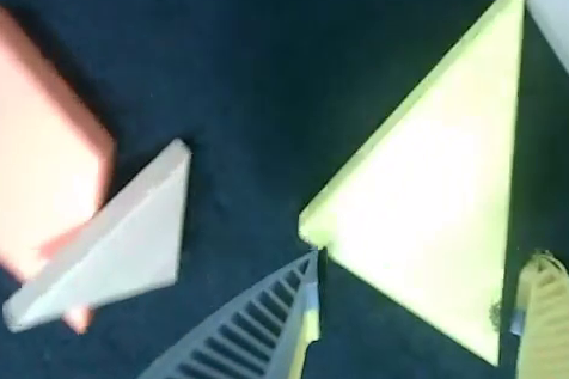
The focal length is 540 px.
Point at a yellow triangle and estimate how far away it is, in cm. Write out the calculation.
Position in the image: (411, 215)
Edges: (345, 165), (509, 177)
Apparent size = √((509 - 345)² + (177 - 165)²) = 164 px
Real size ≈ 3.7 cm
Depth = focal length × real size / apparent size = 540 × 3.7 / 164 = 12.2 cm
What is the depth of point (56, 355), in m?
0.144
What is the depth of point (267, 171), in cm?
12.1
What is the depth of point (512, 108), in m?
0.114
